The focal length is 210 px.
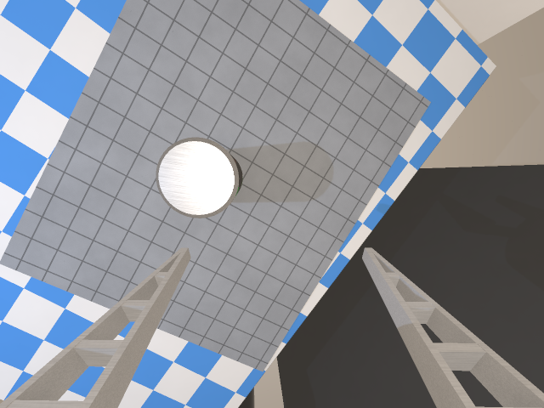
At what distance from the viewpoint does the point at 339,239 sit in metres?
0.327

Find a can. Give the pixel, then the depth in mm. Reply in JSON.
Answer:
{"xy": [198, 178], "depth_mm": 185}

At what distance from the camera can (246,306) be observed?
0.327 meters

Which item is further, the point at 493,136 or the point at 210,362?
the point at 493,136

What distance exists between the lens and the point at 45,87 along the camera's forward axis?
0.845 feet

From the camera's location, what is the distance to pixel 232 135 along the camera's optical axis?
287 mm

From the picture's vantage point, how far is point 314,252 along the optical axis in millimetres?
326

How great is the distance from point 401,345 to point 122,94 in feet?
2.215

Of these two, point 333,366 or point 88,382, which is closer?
point 88,382

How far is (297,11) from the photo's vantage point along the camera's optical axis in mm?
273

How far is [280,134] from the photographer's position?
0.294 metres

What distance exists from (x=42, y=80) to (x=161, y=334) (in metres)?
0.381

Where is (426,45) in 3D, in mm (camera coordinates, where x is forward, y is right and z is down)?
(299, 225, -231)

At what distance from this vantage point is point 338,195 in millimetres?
316

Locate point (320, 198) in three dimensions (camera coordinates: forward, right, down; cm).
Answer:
(31.4, 7.3, -0.8)

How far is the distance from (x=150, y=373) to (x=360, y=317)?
50.5cm

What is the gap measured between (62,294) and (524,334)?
0.689 m

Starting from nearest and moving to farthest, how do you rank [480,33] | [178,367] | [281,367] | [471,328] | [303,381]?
[178,367]
[471,328]
[480,33]
[303,381]
[281,367]
